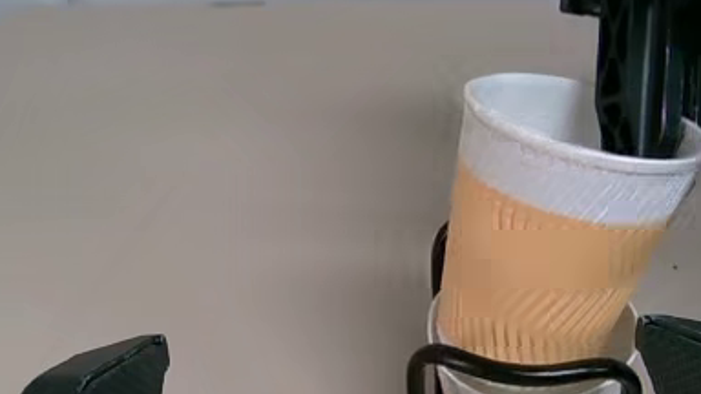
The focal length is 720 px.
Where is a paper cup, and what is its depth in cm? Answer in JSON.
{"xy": [557, 217], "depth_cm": 18.9}
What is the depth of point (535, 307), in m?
0.205
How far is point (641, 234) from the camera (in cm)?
19.1
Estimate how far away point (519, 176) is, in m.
0.189
